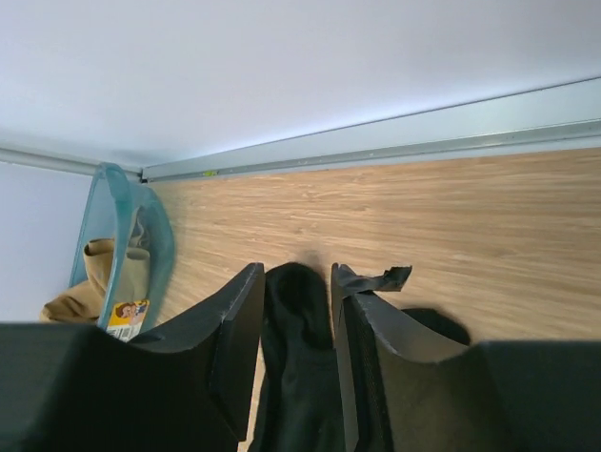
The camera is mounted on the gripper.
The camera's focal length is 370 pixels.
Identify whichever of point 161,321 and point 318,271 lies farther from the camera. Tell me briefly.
Depth comparison of point 161,321 and point 318,271: the farther is point 161,321.
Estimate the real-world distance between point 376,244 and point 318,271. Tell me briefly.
The Euclidean distance from point 376,244 to point 318,271 measures 61 millimetres.
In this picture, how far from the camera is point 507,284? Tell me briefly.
Point 507,284 sits 185 millimetres from the camera.
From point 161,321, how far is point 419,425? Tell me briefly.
As the crow flies, point 161,321 to point 419,425 is 554 millimetres.
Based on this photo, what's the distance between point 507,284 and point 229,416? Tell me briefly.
As the crow flies, point 507,284 to point 229,416 is 157 millimetres.
